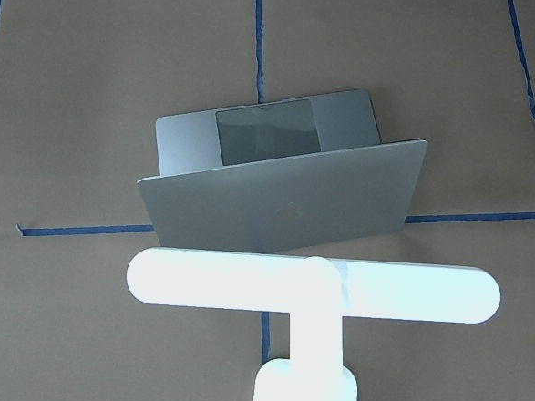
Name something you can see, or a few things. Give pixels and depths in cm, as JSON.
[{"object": "grey laptop", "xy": [303, 173], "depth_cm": 66.5}]
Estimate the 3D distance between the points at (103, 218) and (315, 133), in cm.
30.8
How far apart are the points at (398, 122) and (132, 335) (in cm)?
45.9
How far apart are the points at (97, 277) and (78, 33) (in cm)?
37.7
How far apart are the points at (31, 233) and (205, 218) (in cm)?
27.2
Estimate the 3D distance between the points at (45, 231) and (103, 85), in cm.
22.7
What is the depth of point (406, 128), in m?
0.905
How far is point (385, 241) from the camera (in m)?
0.834
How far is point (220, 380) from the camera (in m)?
0.755
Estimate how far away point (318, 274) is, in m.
0.457
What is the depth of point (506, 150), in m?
0.891
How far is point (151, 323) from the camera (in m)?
0.778
